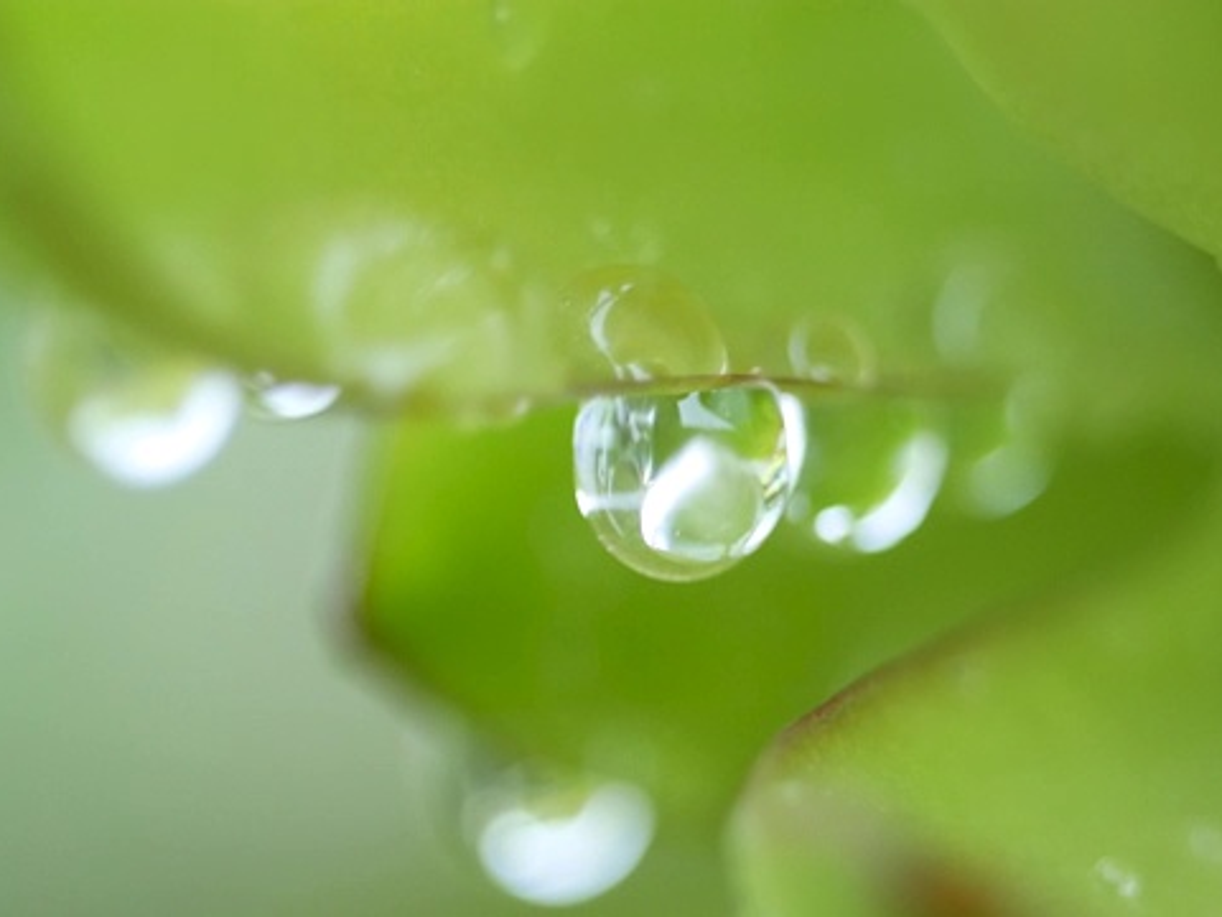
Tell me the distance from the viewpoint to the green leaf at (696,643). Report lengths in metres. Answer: Roughly 0.058 m from the viewpoint.
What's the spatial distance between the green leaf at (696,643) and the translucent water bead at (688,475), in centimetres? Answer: About 0.5 cm apart.
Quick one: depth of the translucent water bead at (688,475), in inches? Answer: Depth: 2.1 in.
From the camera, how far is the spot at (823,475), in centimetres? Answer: I'd say 5.8 cm.
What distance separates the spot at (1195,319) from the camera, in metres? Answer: That's 0.058 m.
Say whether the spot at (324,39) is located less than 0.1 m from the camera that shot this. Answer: yes
